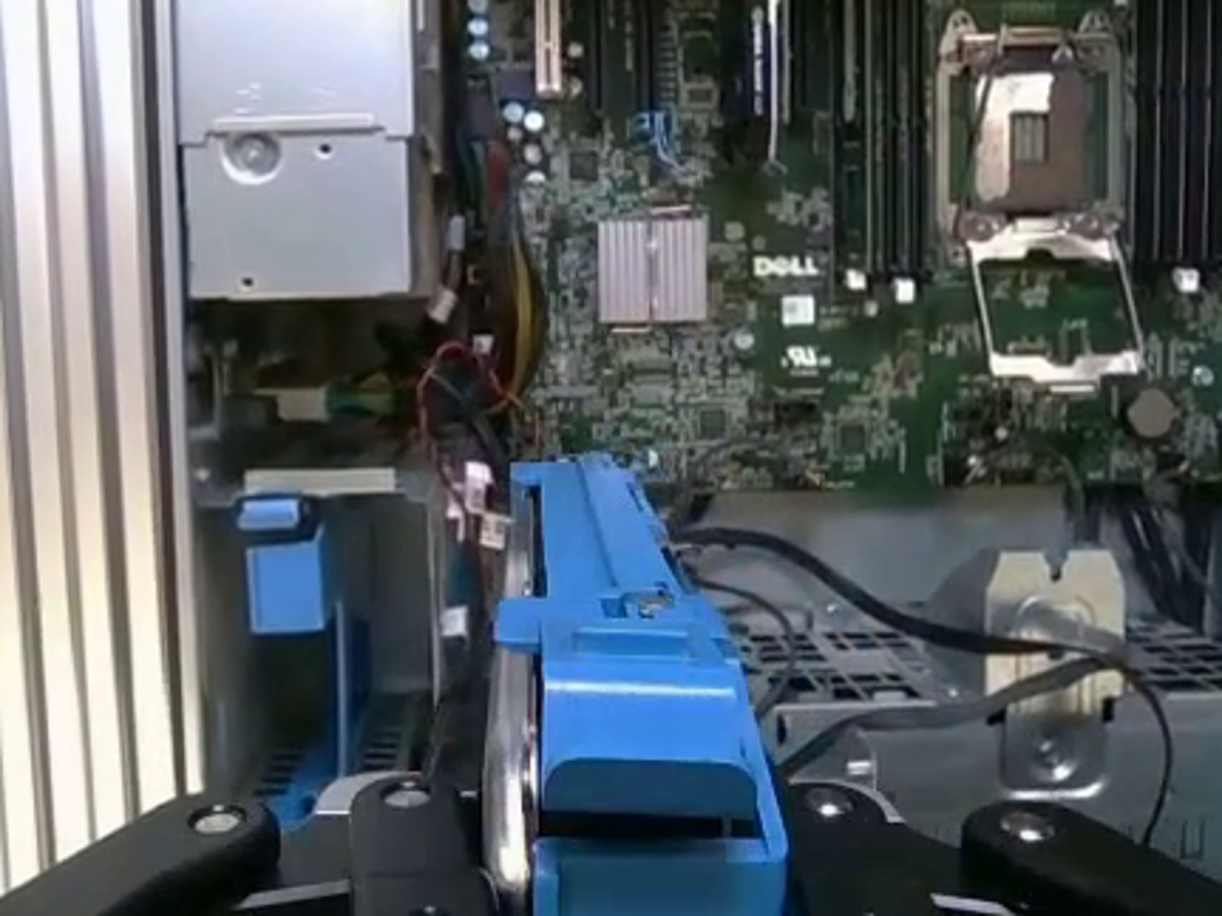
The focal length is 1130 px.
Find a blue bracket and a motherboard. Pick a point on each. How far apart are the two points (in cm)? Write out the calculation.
Blue bracket: pixel (659, 880), depth ≈ 10.0 cm
Motherboard: pixel (854, 103), depth ≈ 45.0 cm
Gap in the image plane ≈ 20.4 cm
Depth gap = 45.0 - 10.0 = 35.0 cm
Straight-line distance = sqrt(gap in the image plane^2 + depth gap^2) = sqrt(20.4^2 + 35.0^2) = 40.5 cm
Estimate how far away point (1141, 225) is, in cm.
46.3
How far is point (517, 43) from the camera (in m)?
0.46
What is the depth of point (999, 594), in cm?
39.3
